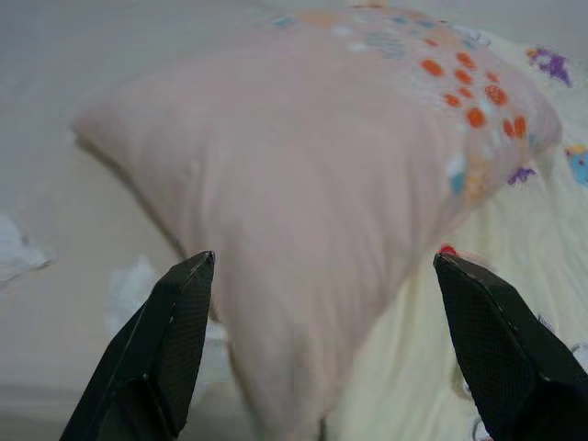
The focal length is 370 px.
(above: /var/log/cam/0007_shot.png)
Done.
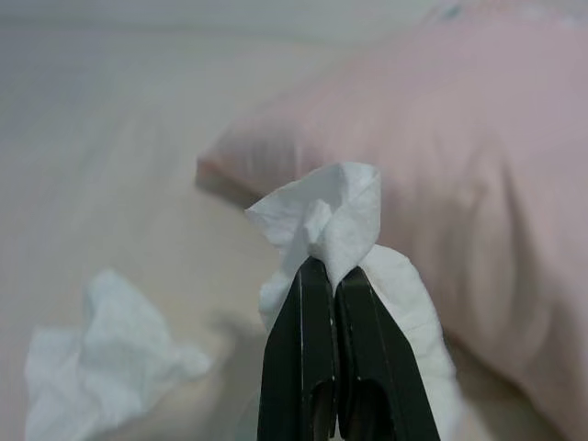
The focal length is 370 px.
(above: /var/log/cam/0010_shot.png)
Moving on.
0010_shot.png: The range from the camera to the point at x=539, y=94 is 22.0 cm.
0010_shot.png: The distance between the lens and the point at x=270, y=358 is 7.1 cm.
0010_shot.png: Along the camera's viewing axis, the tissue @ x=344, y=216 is 9.9 cm out.
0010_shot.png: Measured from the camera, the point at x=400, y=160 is 19.4 cm away.
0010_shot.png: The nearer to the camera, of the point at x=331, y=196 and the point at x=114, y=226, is the point at x=331, y=196.
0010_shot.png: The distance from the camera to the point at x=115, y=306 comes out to 22.1 cm.
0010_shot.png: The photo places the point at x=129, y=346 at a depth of 20.5 cm.
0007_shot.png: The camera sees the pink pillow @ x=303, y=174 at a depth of 30.9 cm.
